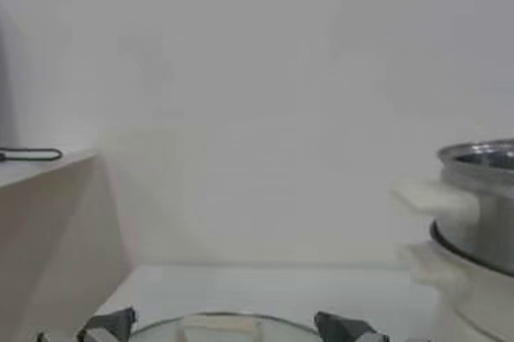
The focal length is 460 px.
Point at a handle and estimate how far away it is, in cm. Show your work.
Position in the image: (432, 197)
Edges: (394, 189), (479, 209)
Apparent size = sqrt((479 - 394)^2 + (209 - 189)^2) = 87 px
Real size: about 7.0 cm
Depth = focal length * real size / apparent size = 460 * 7.0 / 87 = 37.0 cm
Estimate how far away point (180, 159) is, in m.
0.76
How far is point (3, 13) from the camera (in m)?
0.78
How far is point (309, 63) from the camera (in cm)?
69.3
